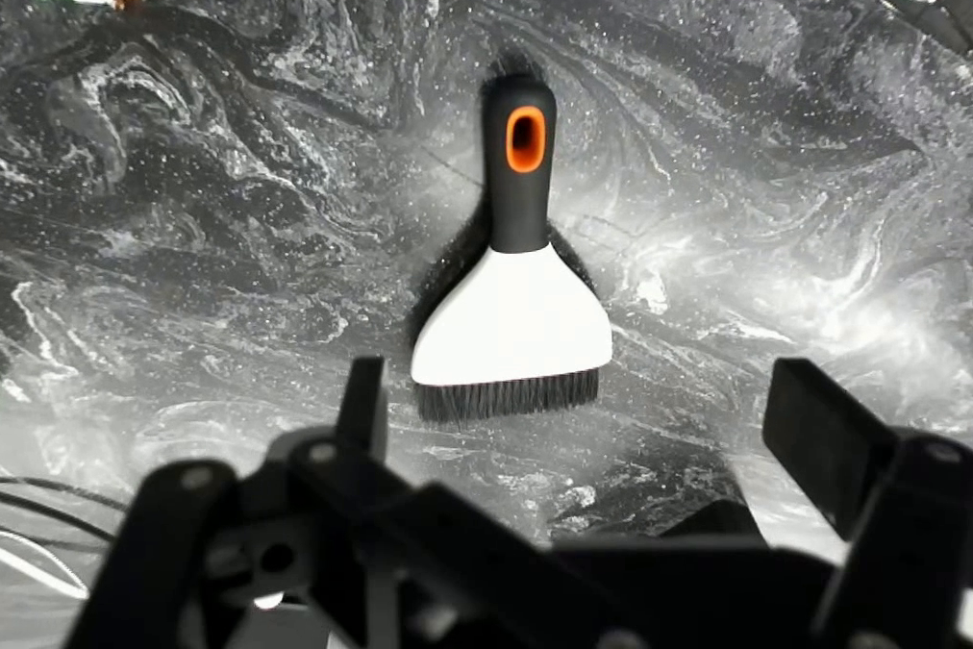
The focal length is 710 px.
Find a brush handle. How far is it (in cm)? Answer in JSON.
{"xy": [519, 104], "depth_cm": 37.3}
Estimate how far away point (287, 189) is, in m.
0.417
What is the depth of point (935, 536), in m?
0.088
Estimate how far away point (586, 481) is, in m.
0.702
